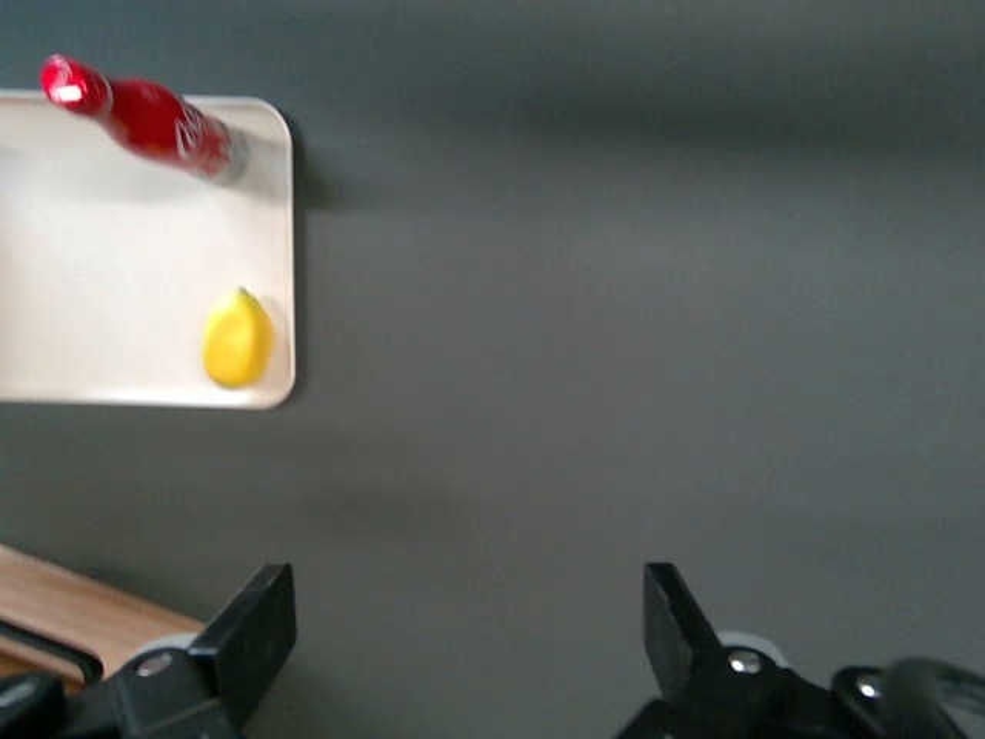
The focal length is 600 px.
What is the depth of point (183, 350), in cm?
53.5
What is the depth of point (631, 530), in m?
0.562
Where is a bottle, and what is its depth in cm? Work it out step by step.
Location: (148, 119)
Opposite edges: (126, 149), (158, 85)
Size in pixels = sqrt((158 - 126)^2 + (149 - 85)^2) = 72 px
Actual size: about 4.7 cm
Depth = focal length * actual size / size in pixels = 600 * 4.7 / 72 = 39.2 cm
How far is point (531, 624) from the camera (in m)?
0.573
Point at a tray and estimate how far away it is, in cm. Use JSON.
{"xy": [120, 247], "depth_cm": 52.3}
